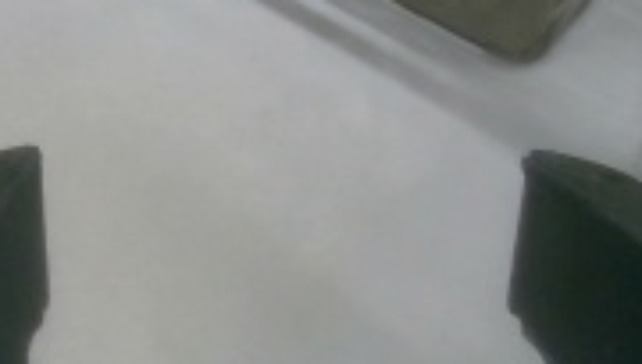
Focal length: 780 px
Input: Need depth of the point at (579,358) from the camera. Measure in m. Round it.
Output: Roughly 0.09 metres from the viewpoint.
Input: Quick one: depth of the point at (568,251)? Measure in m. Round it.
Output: 0.09 metres from the camera.
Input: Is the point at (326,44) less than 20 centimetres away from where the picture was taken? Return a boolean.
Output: False
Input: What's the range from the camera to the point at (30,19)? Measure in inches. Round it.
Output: About 10 inches from the camera.
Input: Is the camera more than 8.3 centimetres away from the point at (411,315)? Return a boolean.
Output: True
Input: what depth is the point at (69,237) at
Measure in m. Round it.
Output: It's about 0.20 metres away.
